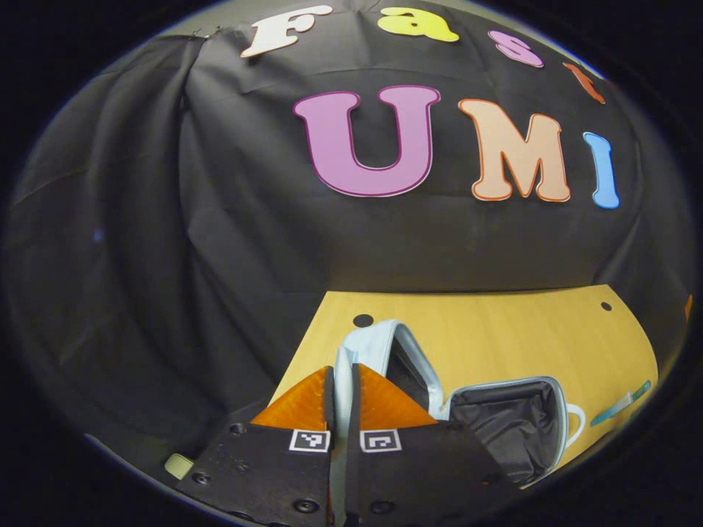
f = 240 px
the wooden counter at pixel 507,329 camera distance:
47.5 cm.
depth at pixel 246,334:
74.8 cm.
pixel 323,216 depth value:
57.8 cm.
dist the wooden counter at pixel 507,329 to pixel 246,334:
82.8 cm.
